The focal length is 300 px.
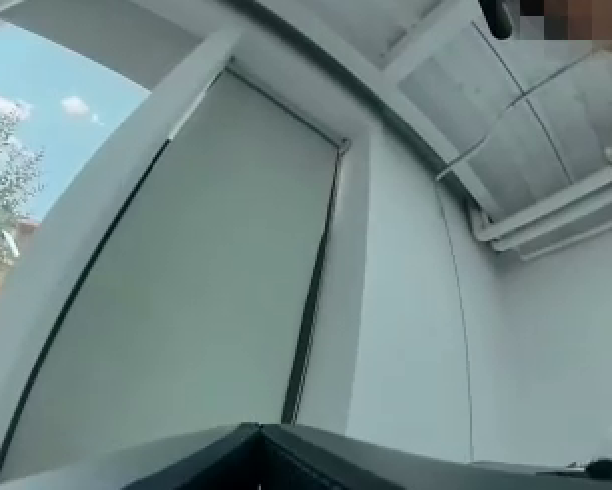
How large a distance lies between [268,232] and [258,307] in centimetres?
28.7

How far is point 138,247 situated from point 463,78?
1.75m

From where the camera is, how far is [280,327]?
96.3 centimetres

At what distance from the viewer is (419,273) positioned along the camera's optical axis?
1.21 m

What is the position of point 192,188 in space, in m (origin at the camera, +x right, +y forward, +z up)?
(-0.367, 0.940, 0.194)

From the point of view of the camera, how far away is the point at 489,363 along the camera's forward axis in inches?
55.19

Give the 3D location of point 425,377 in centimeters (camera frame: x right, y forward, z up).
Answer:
(43.0, 97.9, -45.0)

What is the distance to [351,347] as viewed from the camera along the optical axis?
2.734 ft

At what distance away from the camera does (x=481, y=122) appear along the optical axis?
1.65m

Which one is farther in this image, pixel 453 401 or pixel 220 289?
pixel 453 401

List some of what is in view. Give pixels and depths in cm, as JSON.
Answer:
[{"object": "blind", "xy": [192, 295], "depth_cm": 80.9}]

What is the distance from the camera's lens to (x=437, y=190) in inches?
70.64

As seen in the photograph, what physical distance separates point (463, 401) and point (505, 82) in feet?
5.21

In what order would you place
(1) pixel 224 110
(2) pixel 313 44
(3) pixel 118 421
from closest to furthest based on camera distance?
(3) pixel 118 421 → (1) pixel 224 110 → (2) pixel 313 44

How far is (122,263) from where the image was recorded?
2.332 ft

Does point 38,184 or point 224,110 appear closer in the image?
point 38,184

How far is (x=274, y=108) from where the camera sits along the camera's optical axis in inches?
54.25

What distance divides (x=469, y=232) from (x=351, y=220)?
1.13 m
